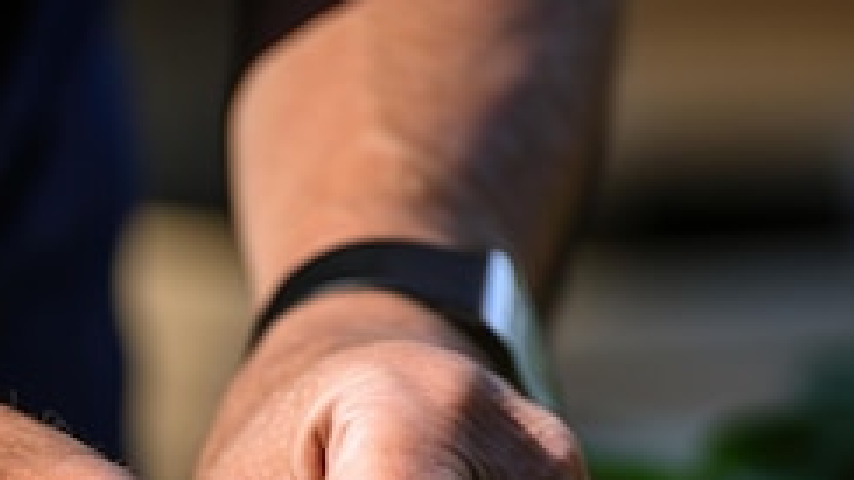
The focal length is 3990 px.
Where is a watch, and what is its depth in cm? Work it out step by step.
Position in the image: (442, 292)
Endpoints: (302, 264), (544, 334)
Apparent size = sqrt((544 - 302)^2 + (334 - 264)^2) = 252 px
True size ≈ 6.7 cm
Distance = focal length * true size / apparent size = 3990 * 6.7 / 252 = 106.1 cm
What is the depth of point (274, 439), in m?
0.972
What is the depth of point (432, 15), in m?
1.190
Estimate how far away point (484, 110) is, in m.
1.166
